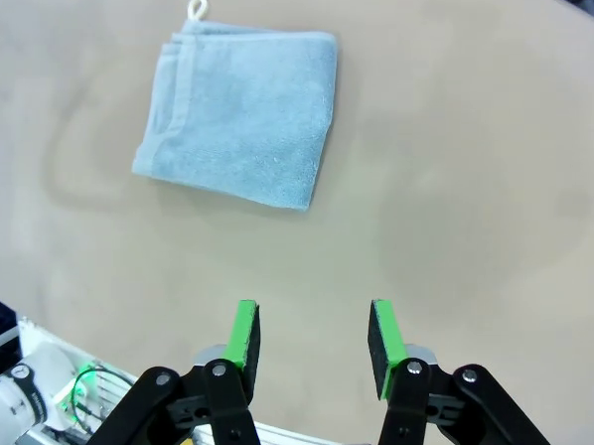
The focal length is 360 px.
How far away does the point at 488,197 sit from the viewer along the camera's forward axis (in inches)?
12.77

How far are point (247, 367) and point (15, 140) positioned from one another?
1.695 feet

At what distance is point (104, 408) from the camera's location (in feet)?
2.025

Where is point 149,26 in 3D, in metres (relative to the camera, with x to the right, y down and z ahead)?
(-0.171, -0.227, 0.349)

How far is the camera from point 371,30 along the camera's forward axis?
0.319 metres

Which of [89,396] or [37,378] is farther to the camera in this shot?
[89,396]

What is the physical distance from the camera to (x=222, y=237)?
1.215 feet

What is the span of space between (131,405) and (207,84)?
331 mm

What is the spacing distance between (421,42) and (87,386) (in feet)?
2.652

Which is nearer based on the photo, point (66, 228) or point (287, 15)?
point (287, 15)

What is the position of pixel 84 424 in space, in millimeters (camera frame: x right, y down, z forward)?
(-443, 417, 570)

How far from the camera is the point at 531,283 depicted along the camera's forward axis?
12.91 inches

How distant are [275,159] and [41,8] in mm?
445

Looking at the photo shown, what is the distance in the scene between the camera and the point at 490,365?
0.347 metres

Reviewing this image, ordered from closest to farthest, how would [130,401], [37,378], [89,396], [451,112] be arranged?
1. [130,401]
2. [451,112]
3. [37,378]
4. [89,396]

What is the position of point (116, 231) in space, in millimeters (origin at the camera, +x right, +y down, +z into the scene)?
(-213, 11, 390)

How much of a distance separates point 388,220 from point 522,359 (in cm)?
23.7

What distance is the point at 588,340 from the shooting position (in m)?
0.323

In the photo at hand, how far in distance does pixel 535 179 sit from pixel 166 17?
1.442 ft

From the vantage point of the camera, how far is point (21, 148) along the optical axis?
40.0 centimetres

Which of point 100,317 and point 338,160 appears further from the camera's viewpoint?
point 100,317

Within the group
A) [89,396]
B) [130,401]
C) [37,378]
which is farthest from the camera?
[89,396]

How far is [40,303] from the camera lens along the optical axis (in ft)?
1.413
